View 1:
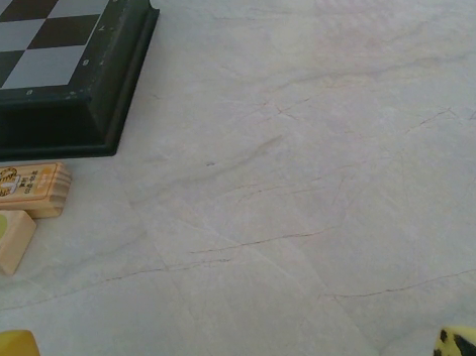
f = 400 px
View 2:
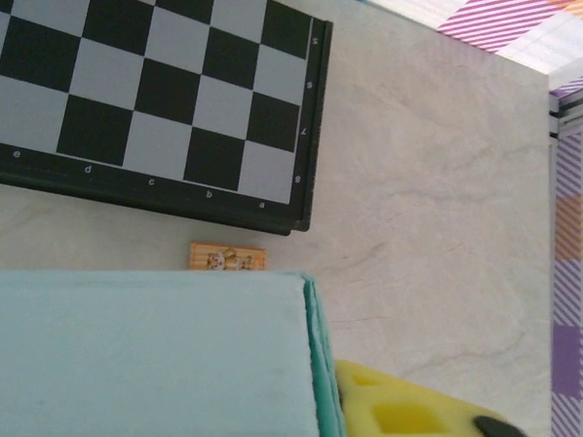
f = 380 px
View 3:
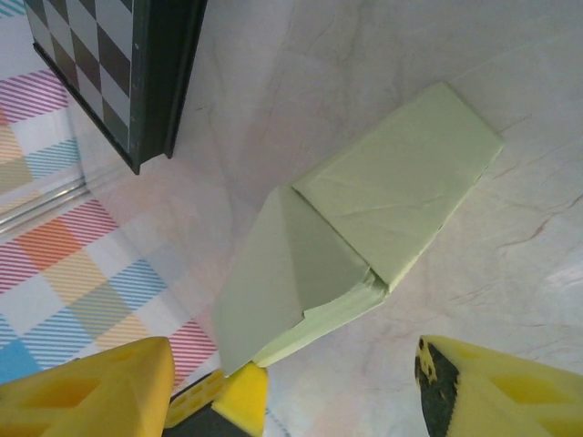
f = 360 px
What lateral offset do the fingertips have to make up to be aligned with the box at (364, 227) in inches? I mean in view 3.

For the box at (364, 227): 0.8 inches to the right.

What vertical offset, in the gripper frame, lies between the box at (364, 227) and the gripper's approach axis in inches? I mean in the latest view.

A correction of 0.9 inches up.

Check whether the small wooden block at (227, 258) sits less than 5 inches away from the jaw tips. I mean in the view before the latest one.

Nope.

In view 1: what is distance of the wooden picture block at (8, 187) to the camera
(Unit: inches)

It's roughly 8.3 inches from the lens.

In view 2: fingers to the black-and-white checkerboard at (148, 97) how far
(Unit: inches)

9.1 inches, roughly.

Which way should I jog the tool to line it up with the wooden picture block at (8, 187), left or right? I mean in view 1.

Left, I think.

